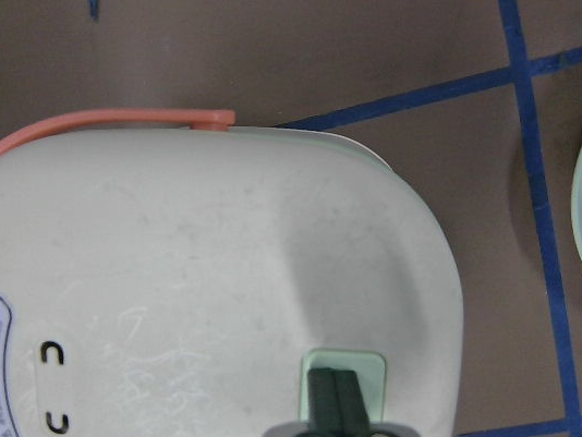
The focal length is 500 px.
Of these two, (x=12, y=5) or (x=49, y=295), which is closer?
(x=49, y=295)

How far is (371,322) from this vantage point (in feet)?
0.51

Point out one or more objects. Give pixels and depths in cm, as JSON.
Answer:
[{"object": "small pale-green square button", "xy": [374, 385], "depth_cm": 15.5}]

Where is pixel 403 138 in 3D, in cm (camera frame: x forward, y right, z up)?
(31.6, 7.1, 5.0)

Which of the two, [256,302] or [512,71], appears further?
[512,71]

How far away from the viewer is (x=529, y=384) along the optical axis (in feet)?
1.12

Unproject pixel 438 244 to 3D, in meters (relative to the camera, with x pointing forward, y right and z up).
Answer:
(0.161, 0.047, -0.008)

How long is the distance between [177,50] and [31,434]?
9.27 inches

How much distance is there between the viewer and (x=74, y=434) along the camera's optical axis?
0.560ft

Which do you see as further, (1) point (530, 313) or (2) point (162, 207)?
(1) point (530, 313)

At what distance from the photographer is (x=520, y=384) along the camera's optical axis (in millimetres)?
343

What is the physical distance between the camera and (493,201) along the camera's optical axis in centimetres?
31.8

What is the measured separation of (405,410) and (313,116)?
206mm

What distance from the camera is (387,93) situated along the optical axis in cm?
31.2

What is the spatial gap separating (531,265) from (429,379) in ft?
0.66

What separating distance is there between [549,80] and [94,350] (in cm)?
28.5

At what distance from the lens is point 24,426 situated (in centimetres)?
17.3

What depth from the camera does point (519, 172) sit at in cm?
31.2
